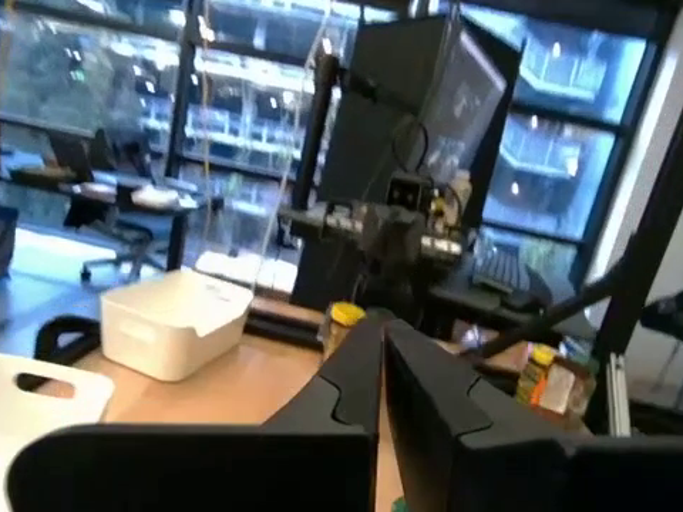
**Question:** Give the depth of the point at x=582, y=80 relative to the camera. [feet]
**Answer:** 10.7 feet

**Question:** At what distance from the camera does the point at x=26, y=381 appear, in feet?
**Answer:** 1.4 feet

**Question:** What's the range from the camera to the point at x=414, y=87, in feet?
**Answer:** 3.8 feet

**Question:** Tell me the distance between the camera and the point at x=562, y=249. [feet]
**Answer:** 11.6 feet

**Question:** distance camera the point at x=157, y=154
[feet]
**Answer:** 11.3 feet

**Question:** Give me the depth of the point at x=141, y=117. [feet]
**Answer:** 11.1 feet

**Question:** Give me the range from the camera to the point at x=144, y=29. [feet]
**Answer:** 10.6 feet

**Question:** In three-dimensional space, how far apart are the point at x=157, y=154 and the point at x=582, y=80, in feet?
**Answer:** 10.2 feet

